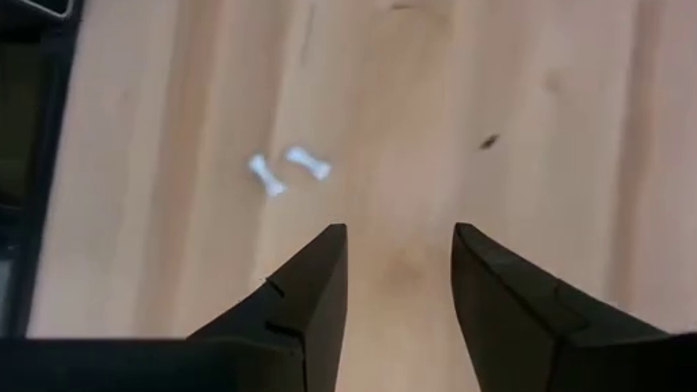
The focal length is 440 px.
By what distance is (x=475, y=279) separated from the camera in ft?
0.288

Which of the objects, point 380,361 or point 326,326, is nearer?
point 326,326

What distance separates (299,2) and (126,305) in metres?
0.200

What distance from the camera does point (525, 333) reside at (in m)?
0.069

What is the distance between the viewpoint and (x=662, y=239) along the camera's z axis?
19.9 centimetres

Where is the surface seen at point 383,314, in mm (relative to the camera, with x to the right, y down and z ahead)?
(18, 60, 227)

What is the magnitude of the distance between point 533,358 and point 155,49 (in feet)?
0.878

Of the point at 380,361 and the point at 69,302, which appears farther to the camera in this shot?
the point at 69,302

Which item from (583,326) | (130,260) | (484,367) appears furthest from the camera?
(130,260)

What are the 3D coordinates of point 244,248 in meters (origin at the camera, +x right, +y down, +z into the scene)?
(-0.057, 0.029, 0.246)

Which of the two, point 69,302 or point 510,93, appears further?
point 69,302

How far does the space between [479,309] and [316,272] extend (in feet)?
0.110

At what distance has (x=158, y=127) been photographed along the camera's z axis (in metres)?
0.260

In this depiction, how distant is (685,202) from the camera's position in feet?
0.647

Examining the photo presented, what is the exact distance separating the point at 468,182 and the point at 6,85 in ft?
0.962

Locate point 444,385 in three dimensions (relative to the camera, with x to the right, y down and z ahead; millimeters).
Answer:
(48, 94, 219)

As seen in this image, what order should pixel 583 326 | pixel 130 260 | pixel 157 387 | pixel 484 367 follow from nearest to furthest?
pixel 157 387 < pixel 583 326 < pixel 484 367 < pixel 130 260

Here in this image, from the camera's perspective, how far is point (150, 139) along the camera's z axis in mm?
261

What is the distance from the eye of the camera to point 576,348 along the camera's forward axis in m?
0.056

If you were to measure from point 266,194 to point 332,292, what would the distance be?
172 millimetres

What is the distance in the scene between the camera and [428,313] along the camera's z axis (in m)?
0.222

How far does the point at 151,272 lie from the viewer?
25.8 cm
